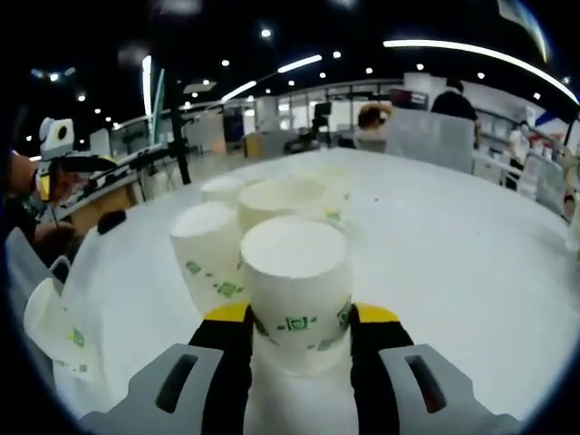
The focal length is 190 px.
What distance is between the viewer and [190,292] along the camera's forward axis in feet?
0.410

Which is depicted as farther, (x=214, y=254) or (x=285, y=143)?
(x=285, y=143)

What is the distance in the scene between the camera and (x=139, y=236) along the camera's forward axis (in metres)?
0.261

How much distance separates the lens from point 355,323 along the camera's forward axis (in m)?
0.085

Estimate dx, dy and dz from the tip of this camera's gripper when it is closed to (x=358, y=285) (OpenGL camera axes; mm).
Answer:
(43, -4, -38)

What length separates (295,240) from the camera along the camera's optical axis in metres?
0.089

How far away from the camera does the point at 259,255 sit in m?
0.082

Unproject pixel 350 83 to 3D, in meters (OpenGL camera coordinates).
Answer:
(1.405, 3.787, -4.209)

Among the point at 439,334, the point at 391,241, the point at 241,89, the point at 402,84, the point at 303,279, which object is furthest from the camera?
the point at 241,89

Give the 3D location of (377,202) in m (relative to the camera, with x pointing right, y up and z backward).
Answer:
(0.141, 0.033, -0.329)

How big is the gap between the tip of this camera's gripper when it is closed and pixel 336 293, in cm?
5.4

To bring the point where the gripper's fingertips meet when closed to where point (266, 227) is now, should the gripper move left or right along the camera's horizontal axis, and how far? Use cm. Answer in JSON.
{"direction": "left", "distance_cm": 2.8}

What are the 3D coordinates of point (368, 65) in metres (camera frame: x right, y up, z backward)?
(1.754, 3.946, -3.475)

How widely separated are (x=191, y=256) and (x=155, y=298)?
113mm

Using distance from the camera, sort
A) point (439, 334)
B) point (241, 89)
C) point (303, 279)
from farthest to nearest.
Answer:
1. point (241, 89)
2. point (439, 334)
3. point (303, 279)

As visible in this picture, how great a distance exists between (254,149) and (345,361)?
5.080 metres

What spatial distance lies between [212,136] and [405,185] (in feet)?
18.310

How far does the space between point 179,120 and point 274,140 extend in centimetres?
437.0

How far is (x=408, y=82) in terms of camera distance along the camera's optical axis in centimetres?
322.0

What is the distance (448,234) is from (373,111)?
165.9cm

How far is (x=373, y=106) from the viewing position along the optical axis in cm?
140.7

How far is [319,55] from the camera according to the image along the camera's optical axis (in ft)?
9.502

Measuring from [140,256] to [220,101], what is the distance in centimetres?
585.6

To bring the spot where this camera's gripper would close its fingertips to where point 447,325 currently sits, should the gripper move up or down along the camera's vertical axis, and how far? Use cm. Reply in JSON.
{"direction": "down", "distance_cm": 3.2}

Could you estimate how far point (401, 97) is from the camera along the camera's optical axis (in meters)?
2.010

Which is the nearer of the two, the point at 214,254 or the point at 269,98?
the point at 214,254

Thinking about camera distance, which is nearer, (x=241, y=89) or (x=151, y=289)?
(x=151, y=289)
